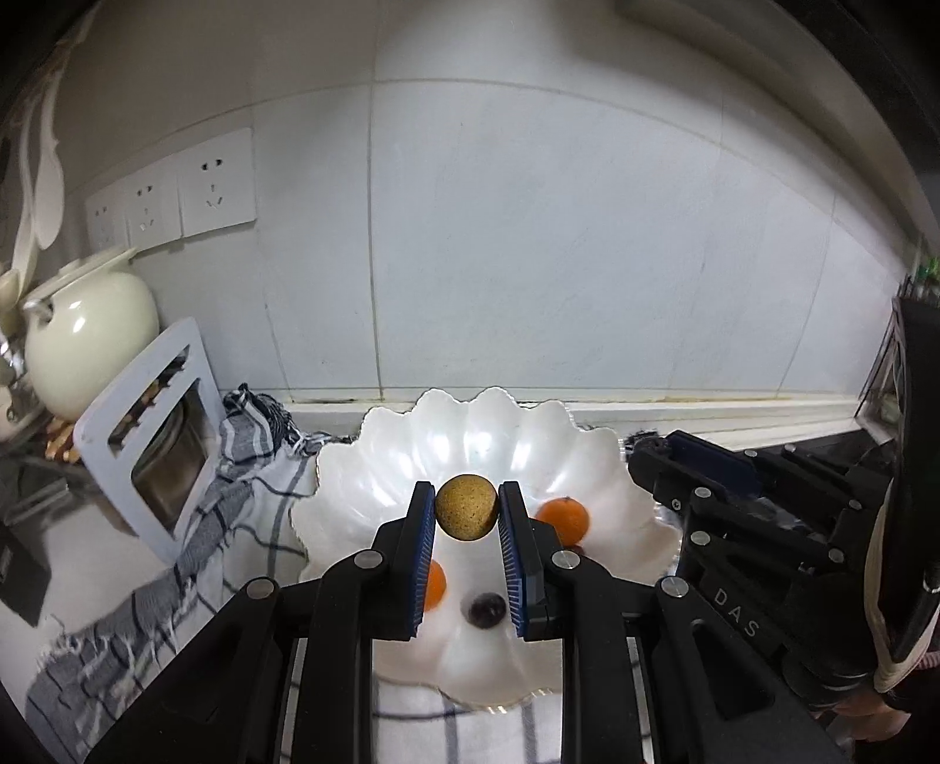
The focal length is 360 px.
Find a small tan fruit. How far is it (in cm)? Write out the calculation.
Pixel: (465, 505)
Edges: (466, 474), (466, 540)
Size in pixels = 540 - 474 = 66 px
Actual size ≈ 2.2 cm
Distance from the camera = focal length × actual size / size in pixels = 360 × 2.2 / 66 = 12.0 cm
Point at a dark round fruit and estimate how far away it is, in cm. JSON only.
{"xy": [484, 613], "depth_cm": 21.7}
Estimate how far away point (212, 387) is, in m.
0.317
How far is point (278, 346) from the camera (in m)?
0.335
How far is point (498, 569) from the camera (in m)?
0.269
